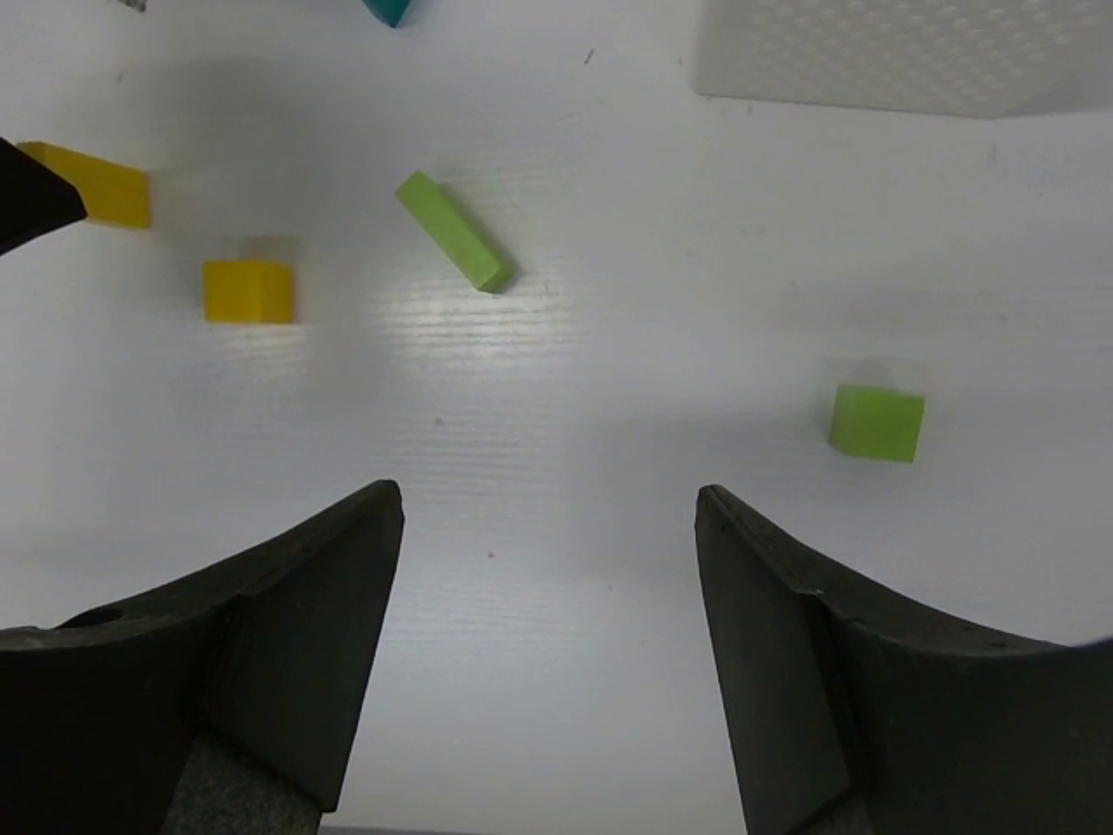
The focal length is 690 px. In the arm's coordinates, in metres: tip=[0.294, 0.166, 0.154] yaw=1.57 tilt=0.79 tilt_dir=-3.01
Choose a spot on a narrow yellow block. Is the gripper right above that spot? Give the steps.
Narrow yellow block: at (246, 291)
Spot straight below the gripper: (606, 427)
Offset right in the image ≈ -0.141 m
Offset up in the image ≈ 0.056 m
Image right, in the arm's axes = (cos(yaw), sin(yaw)) = (cos(1.57), sin(1.57)) = (0.001, 1.000)
Image up, in the arm's axes = (-sin(yaw), cos(yaw)) = (-1.000, 0.001)
Move = offset right × image right + offset up × image up = -0.141 × (0.001, 1.000) + 0.056 × (-1.000, 0.001) = (-0.056, -0.141) m
Target = tip + move = (0.294, 0.166) + (-0.056, -0.141) = (0.238, 0.025) m
Length of the move = √((-0.056)² + (-0.141)²) = 0.152 m
Lined up (within 0.02 m)? 0.152 ≥ 0.02, so no
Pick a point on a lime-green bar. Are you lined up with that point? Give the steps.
Lime-green bar: at (442, 218)
Spot straight below the gripper: (606, 427)
Offset right in the image ≈ -0.059 m
Offset up in the image ≈ 0.082 m
Image right, in the arm's axes = (cos(yaw), sin(yaw)) = (cos(1.57), sin(1.57)) = (0.001, 1.000)
Image up, in the arm's axes = (-sin(yaw), cos(yaw)) = (-1.000, 0.001)
Move = offset right × image right + offset up × image up = -0.059 × (0.001, 1.000) + 0.082 × (-1.000, 0.001) = (-0.082, -0.059) m
Target = tip + move = (0.294, 0.166) + (-0.082, -0.059) = (0.212, 0.107) m
Length of the move = √((-0.082)² + (-0.059)²) = 0.101 m
Lined up (within 0.02 m)? 0.101 ≥ 0.02, so no
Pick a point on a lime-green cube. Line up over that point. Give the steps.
Lime-green cube: at (875, 421)
Spot straight below the gripper: (606, 427)
Offset right in the image ≈ 0.103 m
Offset up in the image ≈ 0.006 m
Image right, in the arm's axes = (cos(yaw), sin(yaw)) = (cos(1.57), sin(1.57)) = (0.001, 1.000)
Image up, in the arm's axes = (-sin(yaw), cos(yaw)) = (-1.000, 0.001)
Move = offset right × image right + offset up × image up = 0.103 × (0.001, 1.000) + 0.006 × (-1.000, 0.001) = (-0.006, 0.103) m
Target = tip + move = (0.294, 0.166) + (-0.006, 0.103) = (0.288, 0.269) m
Length of the move = √((-0.006)² + 0.103²) = 0.103 m
Already lined up (within 0.02 m)? 0.103 ≥ 0.02, so no
